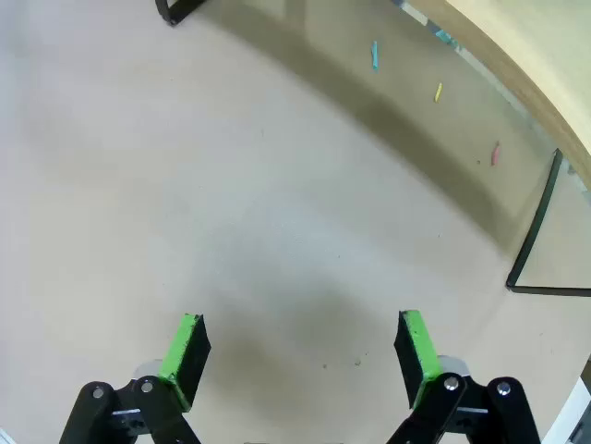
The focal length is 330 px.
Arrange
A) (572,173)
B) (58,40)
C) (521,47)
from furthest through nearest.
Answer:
1. (572,173)
2. (58,40)
3. (521,47)

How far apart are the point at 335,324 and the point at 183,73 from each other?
237 mm

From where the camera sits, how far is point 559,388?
10.64 inches

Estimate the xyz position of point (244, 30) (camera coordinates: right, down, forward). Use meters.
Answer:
(-0.046, -0.174, 0.257)

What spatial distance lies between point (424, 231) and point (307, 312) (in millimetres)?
115

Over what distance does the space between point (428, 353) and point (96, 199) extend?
24.9 cm

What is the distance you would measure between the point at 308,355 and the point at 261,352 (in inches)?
1.41

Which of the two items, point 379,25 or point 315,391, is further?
point 379,25

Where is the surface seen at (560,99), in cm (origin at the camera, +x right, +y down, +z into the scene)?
(11.7, -5.7, 10.5)

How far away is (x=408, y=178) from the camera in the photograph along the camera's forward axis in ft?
0.863

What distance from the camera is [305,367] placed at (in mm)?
241

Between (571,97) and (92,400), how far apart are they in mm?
219

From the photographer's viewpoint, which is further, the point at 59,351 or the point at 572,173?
the point at 572,173

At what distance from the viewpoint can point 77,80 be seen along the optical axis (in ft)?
0.772

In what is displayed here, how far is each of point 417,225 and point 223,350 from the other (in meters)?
0.181

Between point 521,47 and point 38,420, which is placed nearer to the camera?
point 521,47

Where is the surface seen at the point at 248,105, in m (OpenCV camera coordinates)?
(-0.037, -0.097, 0.252)

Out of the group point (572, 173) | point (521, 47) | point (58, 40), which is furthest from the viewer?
point (572, 173)

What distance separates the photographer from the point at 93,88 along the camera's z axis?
0.237 metres

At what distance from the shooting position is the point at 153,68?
24.5cm

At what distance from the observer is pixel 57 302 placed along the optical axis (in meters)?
0.220

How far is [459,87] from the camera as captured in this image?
0.918 ft

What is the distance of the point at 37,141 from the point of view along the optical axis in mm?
227
